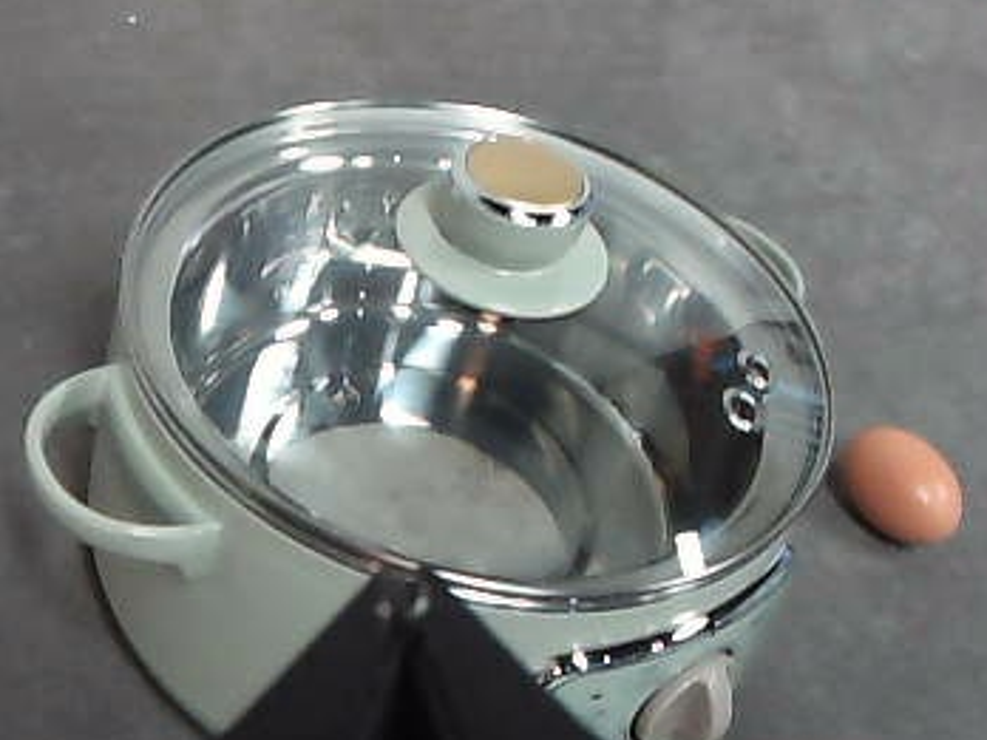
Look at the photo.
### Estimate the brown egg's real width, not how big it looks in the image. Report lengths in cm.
About 5.8 centimeters

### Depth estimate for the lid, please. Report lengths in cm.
About 52.0 centimeters

